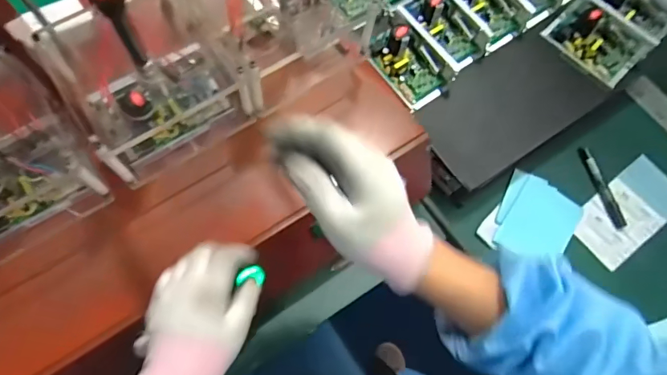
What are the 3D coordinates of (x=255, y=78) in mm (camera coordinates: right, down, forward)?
(-73, -102, 421)

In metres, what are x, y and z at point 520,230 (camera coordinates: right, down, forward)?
(0.266, 0.061, 0.660)

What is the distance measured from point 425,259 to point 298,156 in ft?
0.388

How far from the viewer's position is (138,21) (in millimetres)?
500

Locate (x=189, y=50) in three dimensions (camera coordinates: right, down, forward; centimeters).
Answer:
(-15.8, -14.9, 49.0)

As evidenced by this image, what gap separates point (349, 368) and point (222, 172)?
2.858ft

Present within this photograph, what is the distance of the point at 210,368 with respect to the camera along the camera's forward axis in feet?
1.236

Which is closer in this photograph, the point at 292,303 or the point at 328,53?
the point at 328,53

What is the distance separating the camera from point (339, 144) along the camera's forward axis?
0.311m

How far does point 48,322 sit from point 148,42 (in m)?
0.318

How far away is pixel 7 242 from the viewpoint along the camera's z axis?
1.462 feet

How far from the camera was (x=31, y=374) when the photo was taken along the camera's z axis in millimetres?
418

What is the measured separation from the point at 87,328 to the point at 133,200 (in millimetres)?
136

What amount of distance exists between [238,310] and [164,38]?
1.062 ft

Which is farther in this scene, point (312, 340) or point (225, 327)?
point (312, 340)

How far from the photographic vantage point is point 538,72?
2.184 feet

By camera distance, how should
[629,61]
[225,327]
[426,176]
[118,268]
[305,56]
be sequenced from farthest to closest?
[629,61], [426,176], [305,56], [118,268], [225,327]

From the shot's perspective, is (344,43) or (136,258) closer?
(136,258)

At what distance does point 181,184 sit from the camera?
1.618ft

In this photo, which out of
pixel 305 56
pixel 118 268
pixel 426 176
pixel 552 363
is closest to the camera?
pixel 552 363

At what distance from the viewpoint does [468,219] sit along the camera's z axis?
675 millimetres

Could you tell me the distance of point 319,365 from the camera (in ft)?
3.947

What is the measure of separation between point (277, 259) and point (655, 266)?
1.753 feet
